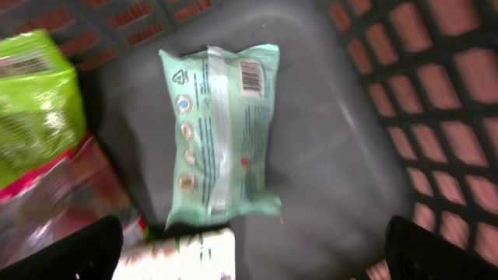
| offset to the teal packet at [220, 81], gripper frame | 1.8 cm to the left / 3.4 cm up / 9.5 cm forward |
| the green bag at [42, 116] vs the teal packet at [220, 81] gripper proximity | the teal packet |
